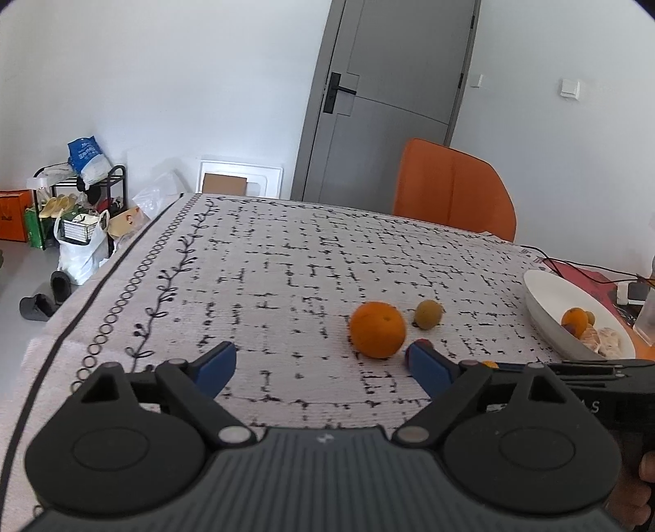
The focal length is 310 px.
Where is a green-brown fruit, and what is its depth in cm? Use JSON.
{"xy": [428, 314], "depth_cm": 25.5}
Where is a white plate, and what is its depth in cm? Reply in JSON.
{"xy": [551, 294], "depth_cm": 35.3}
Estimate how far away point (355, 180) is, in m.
1.710
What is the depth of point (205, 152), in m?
1.499
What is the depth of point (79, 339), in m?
0.158
